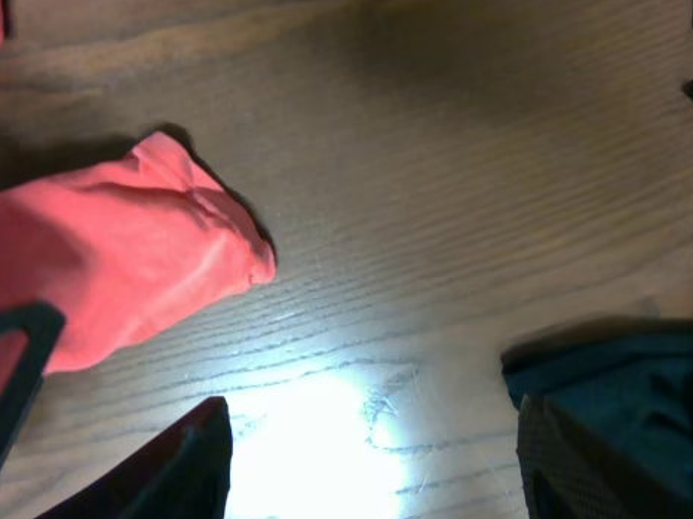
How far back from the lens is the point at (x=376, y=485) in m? approximately 0.267 metres
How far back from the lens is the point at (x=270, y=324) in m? approximately 0.254 metres
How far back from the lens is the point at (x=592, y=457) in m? approximately 0.065 metres
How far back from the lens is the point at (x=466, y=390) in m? approximately 0.260 metres
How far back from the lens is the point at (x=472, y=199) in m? approximately 0.246 metres
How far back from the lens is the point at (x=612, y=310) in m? approximately 0.255 metres
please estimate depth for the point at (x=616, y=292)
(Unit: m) approximately 0.253 metres
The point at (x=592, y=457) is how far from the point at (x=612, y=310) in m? approximately 0.219 metres
